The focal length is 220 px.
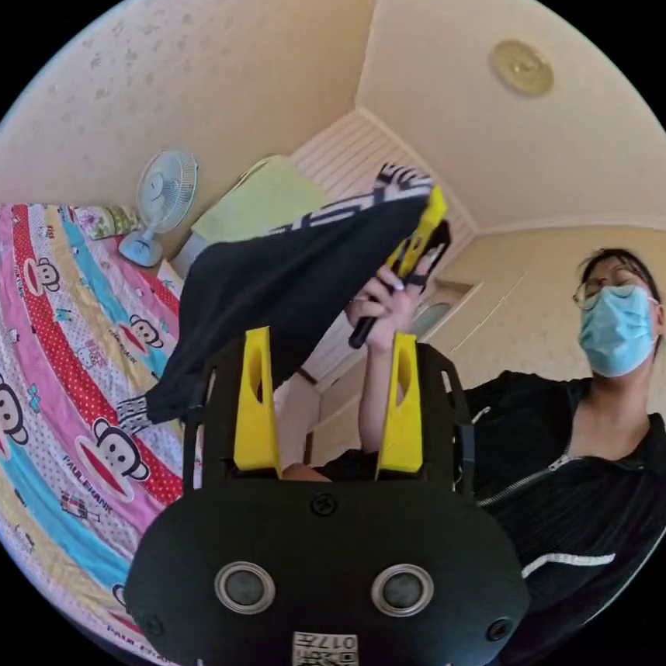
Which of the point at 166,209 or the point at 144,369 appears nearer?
the point at 144,369

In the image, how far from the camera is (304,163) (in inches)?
90.25

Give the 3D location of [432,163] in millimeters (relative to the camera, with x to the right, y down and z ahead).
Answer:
(1398, -2391, 2354)

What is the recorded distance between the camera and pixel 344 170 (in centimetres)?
237.8

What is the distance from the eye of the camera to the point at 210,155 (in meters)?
1.346

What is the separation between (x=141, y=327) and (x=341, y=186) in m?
2.654

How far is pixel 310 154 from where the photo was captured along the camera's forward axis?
2263mm

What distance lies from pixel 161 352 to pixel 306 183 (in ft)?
7.521

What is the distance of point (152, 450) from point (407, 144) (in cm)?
394.2

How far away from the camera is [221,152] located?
141.8 cm

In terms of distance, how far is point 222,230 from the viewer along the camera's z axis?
207.0cm

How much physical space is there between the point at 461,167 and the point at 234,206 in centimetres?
281.2

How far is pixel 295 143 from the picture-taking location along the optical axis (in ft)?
6.844

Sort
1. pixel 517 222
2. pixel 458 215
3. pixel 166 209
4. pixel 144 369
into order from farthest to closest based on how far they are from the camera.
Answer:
pixel 458 215 > pixel 517 222 > pixel 166 209 > pixel 144 369

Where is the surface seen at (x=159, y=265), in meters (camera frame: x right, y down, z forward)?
(-1.184, -0.459, 1.181)

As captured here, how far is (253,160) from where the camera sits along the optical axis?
1850 millimetres

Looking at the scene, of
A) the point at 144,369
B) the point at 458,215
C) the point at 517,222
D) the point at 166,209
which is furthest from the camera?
the point at 458,215

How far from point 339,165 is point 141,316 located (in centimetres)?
276.5

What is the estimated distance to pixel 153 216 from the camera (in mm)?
927

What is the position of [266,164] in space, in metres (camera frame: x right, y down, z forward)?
(-0.752, -1.895, 1.989)

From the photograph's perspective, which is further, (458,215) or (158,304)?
(458,215)

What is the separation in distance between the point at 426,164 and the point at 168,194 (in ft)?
10.634
